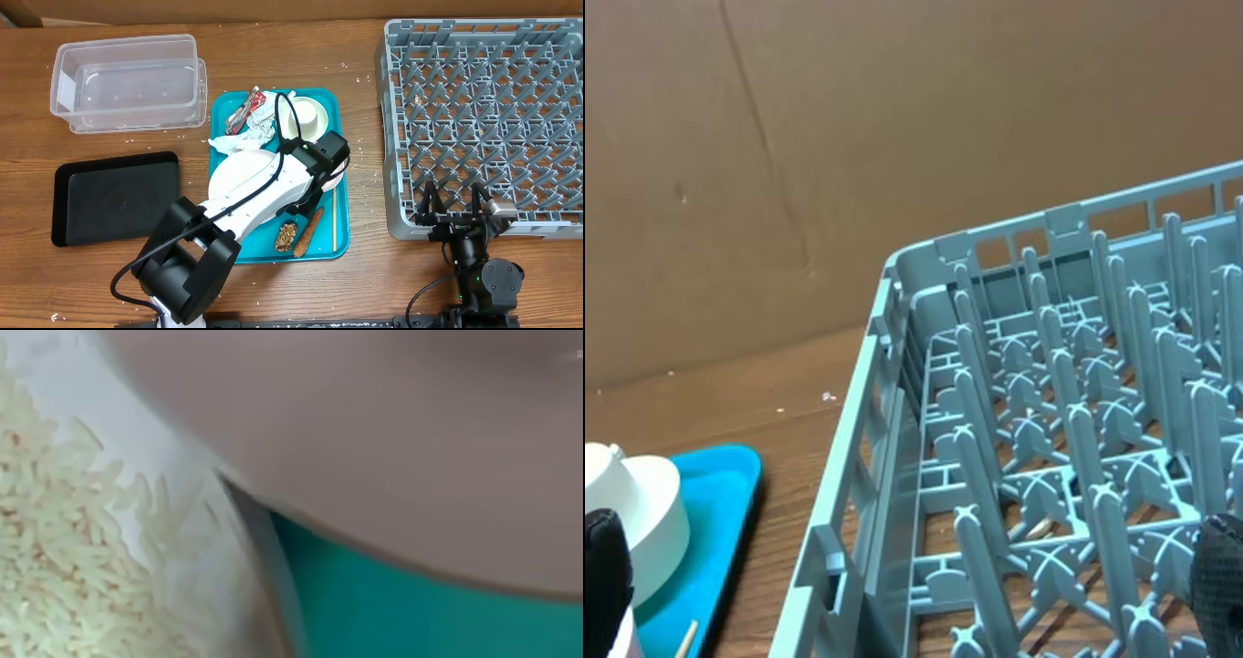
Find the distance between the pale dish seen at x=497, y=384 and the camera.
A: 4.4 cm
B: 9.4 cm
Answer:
B
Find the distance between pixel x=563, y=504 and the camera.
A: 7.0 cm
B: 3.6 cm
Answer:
A
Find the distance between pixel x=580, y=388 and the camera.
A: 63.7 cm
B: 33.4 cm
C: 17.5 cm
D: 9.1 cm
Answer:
D
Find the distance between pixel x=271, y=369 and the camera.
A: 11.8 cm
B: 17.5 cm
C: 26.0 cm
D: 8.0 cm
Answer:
D
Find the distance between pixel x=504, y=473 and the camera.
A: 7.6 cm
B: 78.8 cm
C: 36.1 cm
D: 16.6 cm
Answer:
A
